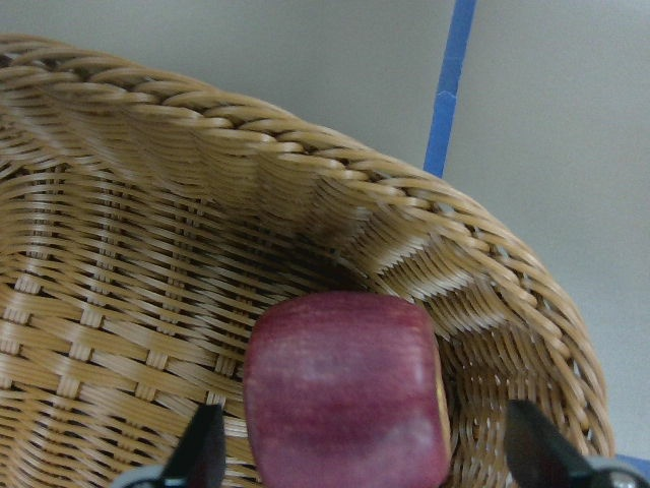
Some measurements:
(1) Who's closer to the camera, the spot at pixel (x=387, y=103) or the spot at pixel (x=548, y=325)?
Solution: spot at pixel (x=548, y=325)
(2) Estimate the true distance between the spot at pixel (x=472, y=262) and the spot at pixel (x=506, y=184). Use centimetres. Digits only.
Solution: 8.4
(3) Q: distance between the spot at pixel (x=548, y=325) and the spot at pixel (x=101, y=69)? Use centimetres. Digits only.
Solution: 17.1
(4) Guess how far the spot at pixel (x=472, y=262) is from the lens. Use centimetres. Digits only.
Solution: 16.4
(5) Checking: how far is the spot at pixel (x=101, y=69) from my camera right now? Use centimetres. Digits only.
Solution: 15.5
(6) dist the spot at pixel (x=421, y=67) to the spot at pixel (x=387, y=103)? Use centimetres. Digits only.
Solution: 2.4
